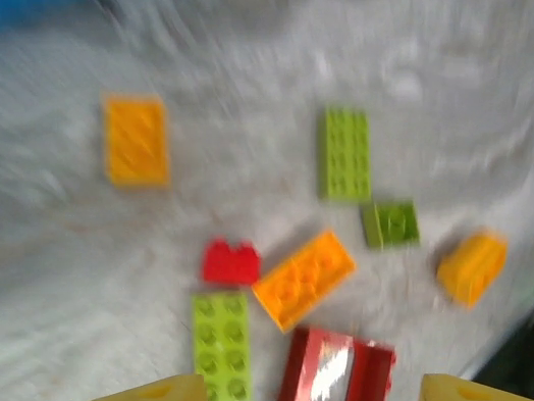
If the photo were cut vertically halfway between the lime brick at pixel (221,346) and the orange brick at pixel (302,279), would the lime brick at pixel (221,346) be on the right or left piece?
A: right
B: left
B: left

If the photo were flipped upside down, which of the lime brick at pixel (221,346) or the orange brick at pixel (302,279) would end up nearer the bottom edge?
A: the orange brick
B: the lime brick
A: the orange brick

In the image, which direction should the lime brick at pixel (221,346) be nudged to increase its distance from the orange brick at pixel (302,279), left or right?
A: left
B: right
A: left

